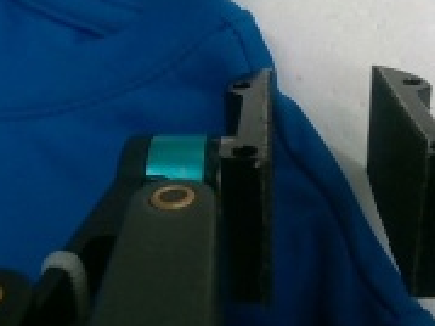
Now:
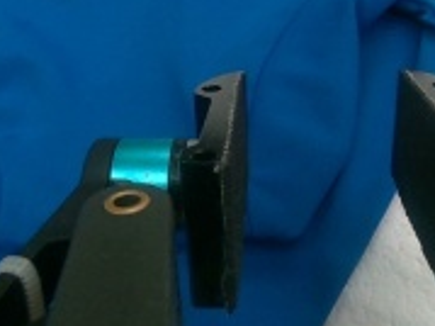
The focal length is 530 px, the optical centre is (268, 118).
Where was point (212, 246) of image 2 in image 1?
on the gripper
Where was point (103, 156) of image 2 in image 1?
on the gripper
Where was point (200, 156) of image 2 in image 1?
on the gripper
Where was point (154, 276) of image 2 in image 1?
on the gripper
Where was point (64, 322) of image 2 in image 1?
on the gripper
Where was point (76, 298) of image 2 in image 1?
on the gripper
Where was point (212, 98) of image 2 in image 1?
on the gripper
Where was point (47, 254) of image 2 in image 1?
on the gripper
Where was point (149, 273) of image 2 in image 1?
on the gripper
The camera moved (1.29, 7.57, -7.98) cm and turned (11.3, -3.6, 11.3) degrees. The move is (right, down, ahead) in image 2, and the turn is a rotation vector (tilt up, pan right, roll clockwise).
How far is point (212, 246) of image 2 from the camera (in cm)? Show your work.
In image 1: it moves with the camera, so can't triangulate
Depth ≈ 8.0 cm
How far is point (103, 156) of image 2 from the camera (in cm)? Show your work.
In image 1: it moves with the camera, so can't triangulate
Depth ≈ 8.4 cm
